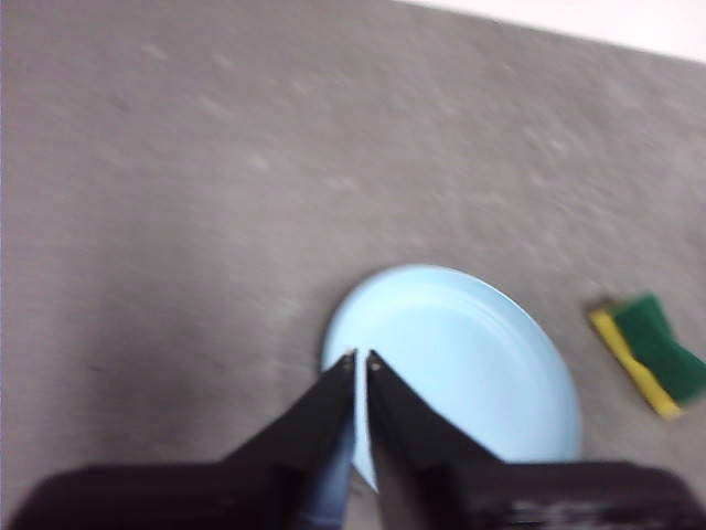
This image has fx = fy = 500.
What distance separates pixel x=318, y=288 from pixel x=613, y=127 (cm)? 54.5 cm
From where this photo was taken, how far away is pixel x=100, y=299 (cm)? 34.3 cm
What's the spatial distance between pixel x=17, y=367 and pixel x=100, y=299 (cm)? 6.3 cm
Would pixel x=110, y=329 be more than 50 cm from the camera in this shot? Nope
